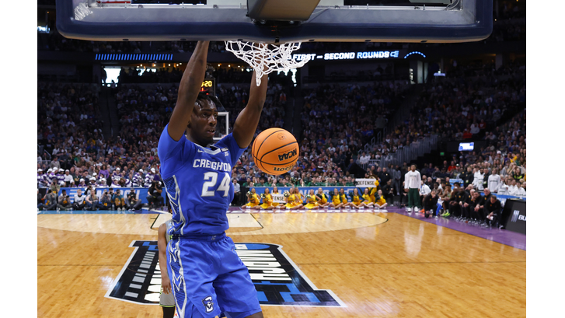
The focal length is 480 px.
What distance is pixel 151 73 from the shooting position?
28.3 metres

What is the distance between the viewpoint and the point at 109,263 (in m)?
7.82

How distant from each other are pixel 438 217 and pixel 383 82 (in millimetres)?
15030

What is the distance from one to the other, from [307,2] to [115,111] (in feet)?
87.5

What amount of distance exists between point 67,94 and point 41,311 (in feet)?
79.2

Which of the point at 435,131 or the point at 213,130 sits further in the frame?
the point at 435,131

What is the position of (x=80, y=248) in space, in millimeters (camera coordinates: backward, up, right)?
(-9293, -1736, -3926)

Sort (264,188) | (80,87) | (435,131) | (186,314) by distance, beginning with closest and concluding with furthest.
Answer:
(186,314), (264,188), (435,131), (80,87)

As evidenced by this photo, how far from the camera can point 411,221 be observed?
13.4 meters

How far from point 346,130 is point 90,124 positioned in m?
13.6

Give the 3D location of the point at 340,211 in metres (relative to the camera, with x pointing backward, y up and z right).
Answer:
(-16.32, -1.80, 1.96)

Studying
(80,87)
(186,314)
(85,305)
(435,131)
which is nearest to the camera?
(186,314)

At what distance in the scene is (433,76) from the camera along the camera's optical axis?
27423 mm

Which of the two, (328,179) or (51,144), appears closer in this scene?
(328,179)

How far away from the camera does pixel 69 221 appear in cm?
1350

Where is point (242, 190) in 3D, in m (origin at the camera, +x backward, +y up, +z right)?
(-17.55, -1.17, -1.45)

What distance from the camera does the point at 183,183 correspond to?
2.79m

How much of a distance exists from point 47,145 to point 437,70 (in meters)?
21.4

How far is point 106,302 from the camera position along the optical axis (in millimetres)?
5696

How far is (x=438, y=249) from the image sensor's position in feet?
30.2

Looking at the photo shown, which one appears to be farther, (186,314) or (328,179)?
(328,179)

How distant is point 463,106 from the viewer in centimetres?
2413

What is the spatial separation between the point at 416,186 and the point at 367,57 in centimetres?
1360
